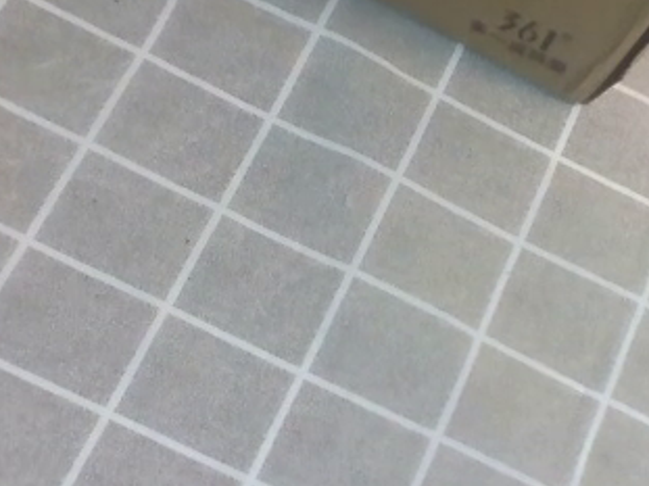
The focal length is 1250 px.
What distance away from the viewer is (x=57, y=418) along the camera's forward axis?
1.251ft

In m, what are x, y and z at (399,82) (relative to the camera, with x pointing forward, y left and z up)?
(0.447, -0.027, 0.057)

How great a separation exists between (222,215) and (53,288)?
0.193ft

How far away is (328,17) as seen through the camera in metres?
0.451

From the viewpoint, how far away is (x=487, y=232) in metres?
0.430

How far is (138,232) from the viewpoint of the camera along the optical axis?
0.409m

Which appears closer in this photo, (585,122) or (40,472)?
(40,472)

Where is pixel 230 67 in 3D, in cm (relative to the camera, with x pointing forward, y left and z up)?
(43.7, 3.2, 6.0)

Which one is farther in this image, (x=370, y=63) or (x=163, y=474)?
(x=370, y=63)

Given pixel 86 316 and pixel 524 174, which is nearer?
pixel 86 316

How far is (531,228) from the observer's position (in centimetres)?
43.4

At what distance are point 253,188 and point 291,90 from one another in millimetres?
40

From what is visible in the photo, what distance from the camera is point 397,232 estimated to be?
42.4 centimetres

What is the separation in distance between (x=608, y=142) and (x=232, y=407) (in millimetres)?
170

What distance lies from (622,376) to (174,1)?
201 mm

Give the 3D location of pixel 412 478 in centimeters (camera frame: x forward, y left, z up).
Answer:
(39.2, -2.8, -7.5)

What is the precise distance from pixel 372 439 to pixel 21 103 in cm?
15.7

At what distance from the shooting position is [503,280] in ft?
1.393

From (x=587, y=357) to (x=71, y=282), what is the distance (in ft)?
0.561

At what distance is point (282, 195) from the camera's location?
42.2 centimetres

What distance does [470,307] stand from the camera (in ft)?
1.372
